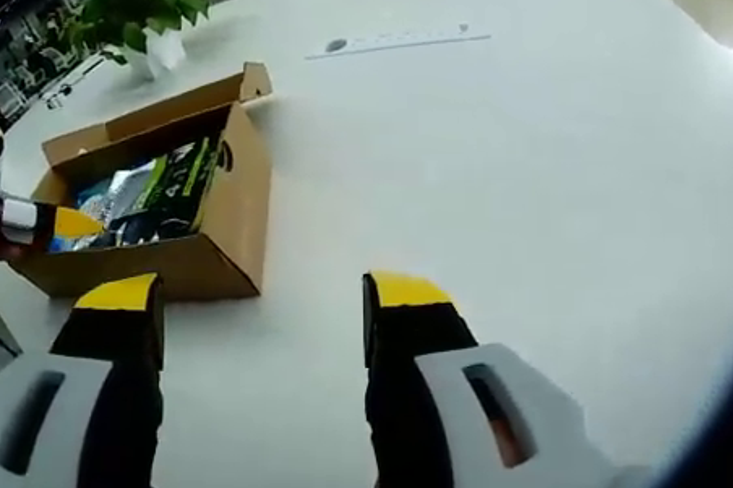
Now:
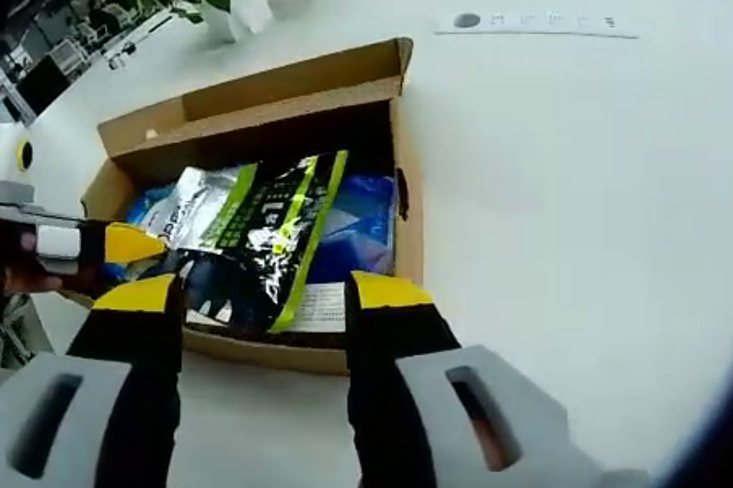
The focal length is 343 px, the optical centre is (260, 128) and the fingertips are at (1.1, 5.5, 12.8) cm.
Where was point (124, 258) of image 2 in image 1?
[70, 234]
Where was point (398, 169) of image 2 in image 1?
[223, 141]
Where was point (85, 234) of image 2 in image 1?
[40, 210]
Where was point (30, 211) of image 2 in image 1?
out of view
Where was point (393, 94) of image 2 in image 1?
[235, 101]
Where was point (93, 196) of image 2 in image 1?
[39, 195]
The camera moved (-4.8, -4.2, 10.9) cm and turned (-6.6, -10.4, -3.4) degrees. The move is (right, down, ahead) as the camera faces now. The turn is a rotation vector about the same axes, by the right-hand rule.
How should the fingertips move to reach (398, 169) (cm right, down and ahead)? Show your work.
In image 1: (223, 141)
Lens distortion: too large to triangulate
Depth ≈ 16.1 cm
Right of the camera ≈ 6.9 cm
Down from the camera ≈ 2.0 cm
From the fingertips = (right, down, depth) − fingertips = (6.9, 2.0, 16.1) − (1.1, 5.5, 12.8) = (5.8, -3.5, 3.3) cm
Would the fingertips close on that exact spot? no
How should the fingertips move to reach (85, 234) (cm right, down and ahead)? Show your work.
In image 1: (40, 210)
Lens distortion: significant, but it mostly cancels in the depth
Without the rotation = (40, 210) rotated by (6.6, 10.4, 3.4) degrees = (120, 154)
Parallax in y = 154 − 234 = -80 px
Pixels from centre = 154 − 128 = 26 px
Depth = (focal length × move down − pixels from centre × move ahead) / parallax = (343 × (-4.2) − 26 × 10.9) / (-80) = (-1440.6 − 283.4) / (-80) = -1724 / (-80) = 21.6 cm
Right of the camera ≈ -12.8 cm
Down from the camera ≈ 7.6 cm
From the fingertips = (right, down, depth) − fingertips = (-12.8, 7.6, 21.6) − (1.1, 5.5, 12.8) = (-13.9, 2.1, 8.8) cm
Would the fingertips close on that exact spot? no
